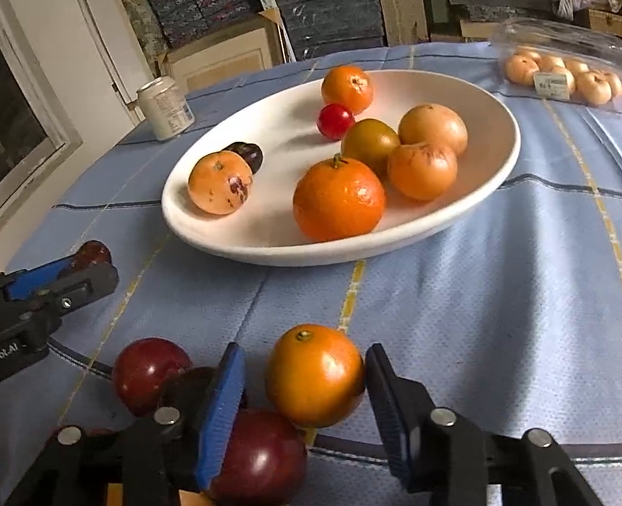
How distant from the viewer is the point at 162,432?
0.212 feet

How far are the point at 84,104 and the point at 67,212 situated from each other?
43.72 inches

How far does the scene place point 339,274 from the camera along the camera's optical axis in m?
0.174

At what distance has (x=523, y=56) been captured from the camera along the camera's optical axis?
28.1 centimetres

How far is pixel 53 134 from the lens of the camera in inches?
40.99

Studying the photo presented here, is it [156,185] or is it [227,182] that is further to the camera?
[156,185]

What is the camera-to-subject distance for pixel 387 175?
195 millimetres

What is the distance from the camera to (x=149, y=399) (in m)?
0.115

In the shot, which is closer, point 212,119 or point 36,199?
point 212,119

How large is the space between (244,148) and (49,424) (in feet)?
0.812

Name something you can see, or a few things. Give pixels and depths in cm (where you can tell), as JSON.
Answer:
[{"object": "small orange fruit", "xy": [316, 375], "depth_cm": 9.8}, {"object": "dark red plum", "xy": [261, 461], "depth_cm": 8.8}, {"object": "clear box", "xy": [566, 68]}]

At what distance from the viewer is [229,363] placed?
0.100m

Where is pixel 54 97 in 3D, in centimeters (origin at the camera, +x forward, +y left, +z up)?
(95.5, 103.7, 65.3)

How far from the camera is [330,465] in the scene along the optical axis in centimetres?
10.9

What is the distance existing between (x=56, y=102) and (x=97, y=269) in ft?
4.531

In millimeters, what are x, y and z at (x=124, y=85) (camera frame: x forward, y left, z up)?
(1229, 849, 783)

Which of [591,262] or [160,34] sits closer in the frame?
[591,262]

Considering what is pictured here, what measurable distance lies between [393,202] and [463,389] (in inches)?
4.35
